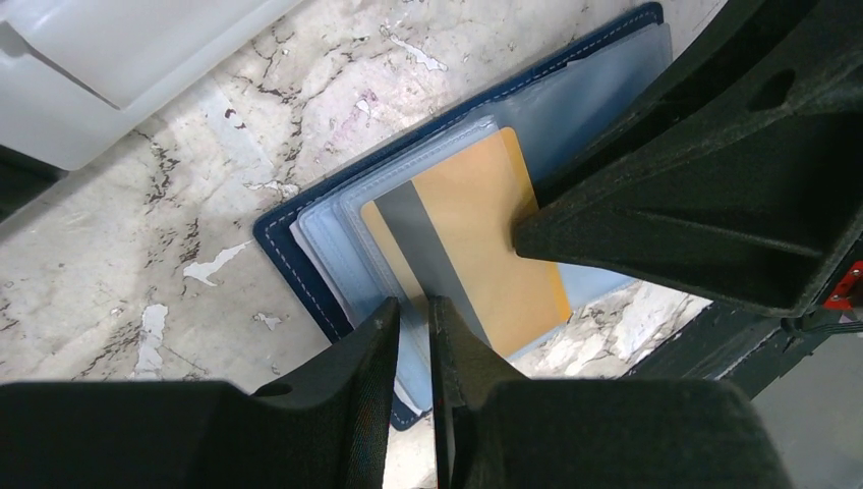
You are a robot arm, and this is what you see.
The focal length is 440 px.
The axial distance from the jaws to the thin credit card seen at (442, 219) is 17 millimeters.
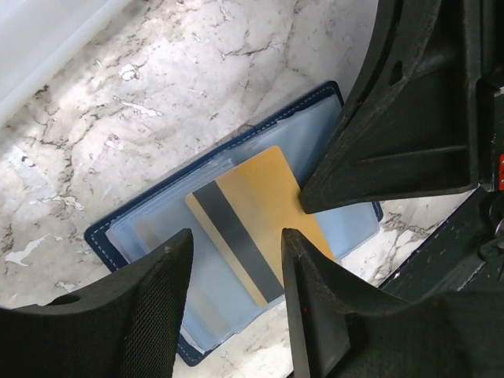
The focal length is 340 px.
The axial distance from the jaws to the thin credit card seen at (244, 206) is 28 millimeters.
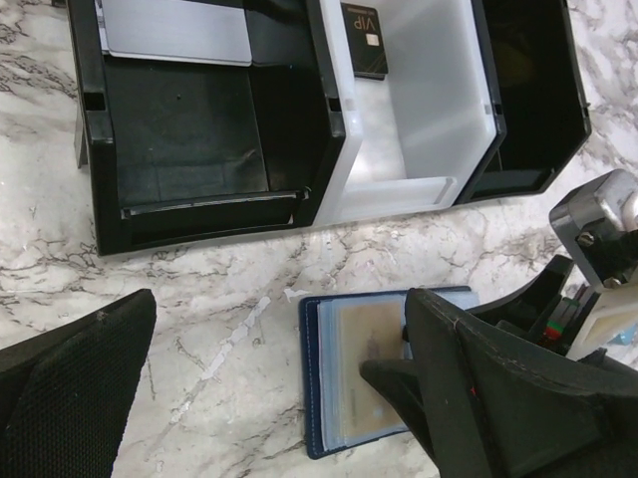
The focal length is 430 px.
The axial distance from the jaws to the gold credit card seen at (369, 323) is 69 millimeters.
